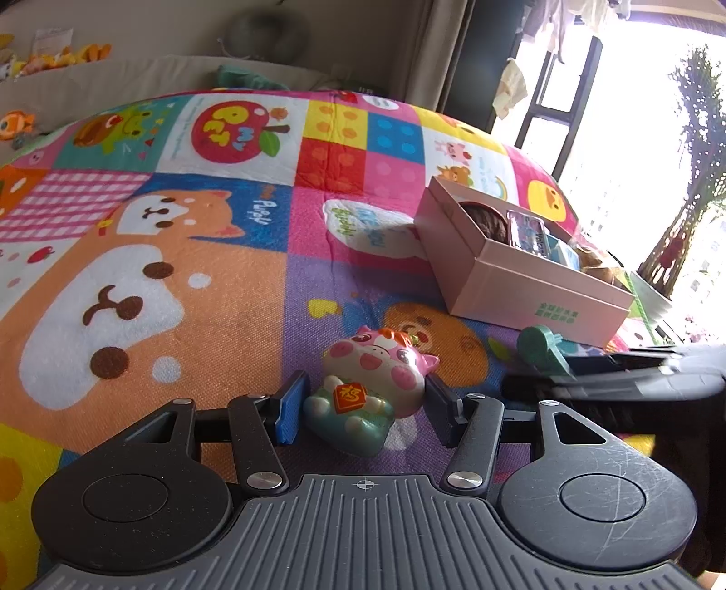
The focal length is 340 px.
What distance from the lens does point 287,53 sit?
3.188 ft

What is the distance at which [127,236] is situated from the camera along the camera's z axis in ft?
0.759

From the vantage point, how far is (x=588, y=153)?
207.5 cm

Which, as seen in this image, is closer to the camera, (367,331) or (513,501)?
(513,501)

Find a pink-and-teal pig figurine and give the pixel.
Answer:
(370, 386)

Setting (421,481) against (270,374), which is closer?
(421,481)

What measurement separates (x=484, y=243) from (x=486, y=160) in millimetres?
424

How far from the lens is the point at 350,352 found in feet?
0.462

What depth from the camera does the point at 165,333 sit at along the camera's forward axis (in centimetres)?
16.5

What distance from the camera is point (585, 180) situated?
7.069ft

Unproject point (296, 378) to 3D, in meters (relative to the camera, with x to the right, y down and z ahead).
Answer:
(-0.028, 0.032, 0.133)

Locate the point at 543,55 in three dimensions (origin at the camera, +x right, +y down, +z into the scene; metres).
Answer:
(1.732, -2.370, 2.303)

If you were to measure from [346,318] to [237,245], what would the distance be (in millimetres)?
114

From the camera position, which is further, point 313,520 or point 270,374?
point 270,374

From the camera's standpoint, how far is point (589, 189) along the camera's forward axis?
2.134 meters

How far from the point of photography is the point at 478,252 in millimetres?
236

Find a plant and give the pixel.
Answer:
[694, 198]

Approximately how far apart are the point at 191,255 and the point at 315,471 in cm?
18.5

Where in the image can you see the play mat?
(182, 254)

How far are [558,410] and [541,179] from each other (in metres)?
0.679
